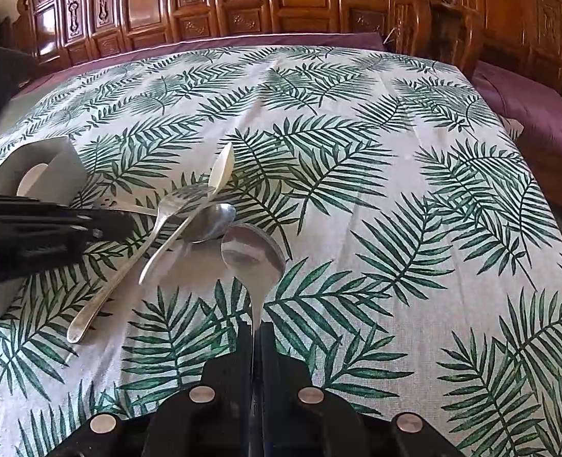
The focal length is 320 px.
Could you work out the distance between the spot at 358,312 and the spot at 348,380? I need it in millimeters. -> 46 mm
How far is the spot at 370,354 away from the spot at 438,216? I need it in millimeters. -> 138 mm
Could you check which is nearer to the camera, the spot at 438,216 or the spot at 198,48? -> the spot at 438,216
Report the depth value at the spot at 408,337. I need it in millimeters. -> 180 mm
